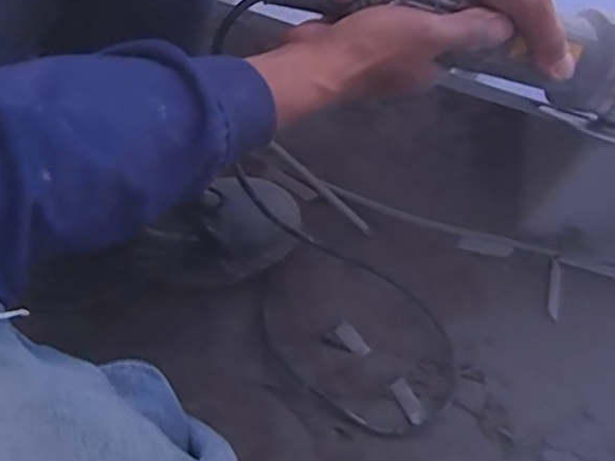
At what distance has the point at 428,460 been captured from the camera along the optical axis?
0.615 m

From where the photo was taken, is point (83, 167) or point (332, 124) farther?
point (332, 124)

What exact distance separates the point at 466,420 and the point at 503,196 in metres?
0.263

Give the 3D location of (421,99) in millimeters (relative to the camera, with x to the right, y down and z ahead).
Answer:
(147, -168, 834)

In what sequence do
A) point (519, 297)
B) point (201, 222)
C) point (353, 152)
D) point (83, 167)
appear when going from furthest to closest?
point (353, 152), point (519, 297), point (201, 222), point (83, 167)

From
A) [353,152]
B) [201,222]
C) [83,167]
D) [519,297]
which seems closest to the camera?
[83,167]

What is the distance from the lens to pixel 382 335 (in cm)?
65.5

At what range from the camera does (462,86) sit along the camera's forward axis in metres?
0.574

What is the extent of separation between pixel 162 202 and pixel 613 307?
54.5 cm

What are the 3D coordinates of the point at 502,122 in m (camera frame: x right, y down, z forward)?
(0.239, -0.133, 0.796)

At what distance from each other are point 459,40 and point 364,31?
67 mm

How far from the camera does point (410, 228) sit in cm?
72.7

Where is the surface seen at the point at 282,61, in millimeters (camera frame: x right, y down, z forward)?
(-16, -104, 402)

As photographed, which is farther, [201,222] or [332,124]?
[332,124]

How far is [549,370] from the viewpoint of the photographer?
2.175ft

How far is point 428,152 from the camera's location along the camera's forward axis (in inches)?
31.21

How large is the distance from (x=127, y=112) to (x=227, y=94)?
0.059m

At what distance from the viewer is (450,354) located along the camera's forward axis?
646mm

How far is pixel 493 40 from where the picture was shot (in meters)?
0.437

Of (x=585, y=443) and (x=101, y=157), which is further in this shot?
(x=585, y=443)

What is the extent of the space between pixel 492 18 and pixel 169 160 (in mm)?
241

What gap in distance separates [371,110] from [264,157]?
169 mm

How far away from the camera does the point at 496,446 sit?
0.634 meters
